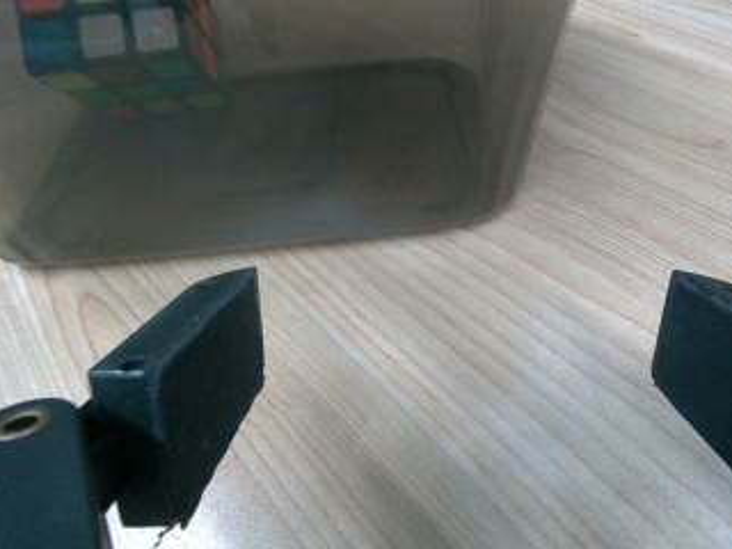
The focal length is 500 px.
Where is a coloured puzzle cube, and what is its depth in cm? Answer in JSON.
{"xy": [122, 51], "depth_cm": 11.2}
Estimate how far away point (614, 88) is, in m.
0.23
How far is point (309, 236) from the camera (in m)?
0.18
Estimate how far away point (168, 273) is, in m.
0.18
